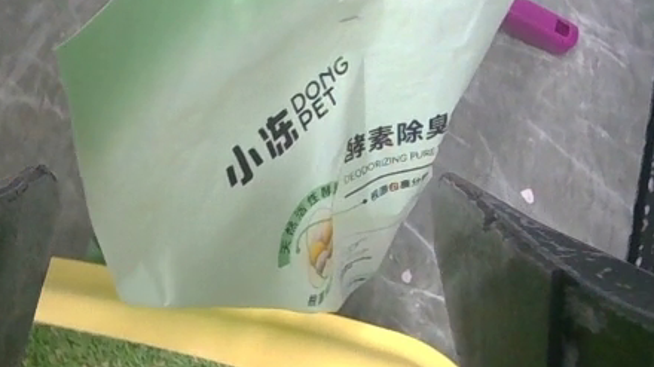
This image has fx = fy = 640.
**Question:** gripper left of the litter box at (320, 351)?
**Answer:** Yes

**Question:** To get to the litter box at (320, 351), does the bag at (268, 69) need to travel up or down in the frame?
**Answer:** Down

